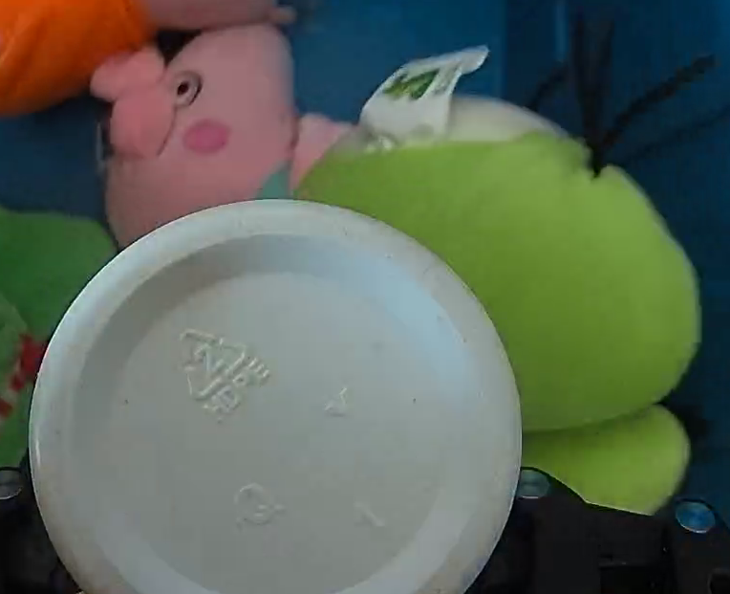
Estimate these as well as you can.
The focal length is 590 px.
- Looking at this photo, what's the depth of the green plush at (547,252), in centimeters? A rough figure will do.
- 11 cm
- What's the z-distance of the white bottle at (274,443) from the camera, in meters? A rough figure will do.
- 0.08 m
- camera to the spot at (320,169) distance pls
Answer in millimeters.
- 154 mm
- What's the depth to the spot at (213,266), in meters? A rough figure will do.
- 0.08 m
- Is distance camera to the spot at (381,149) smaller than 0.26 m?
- yes
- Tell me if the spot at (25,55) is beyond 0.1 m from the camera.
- yes
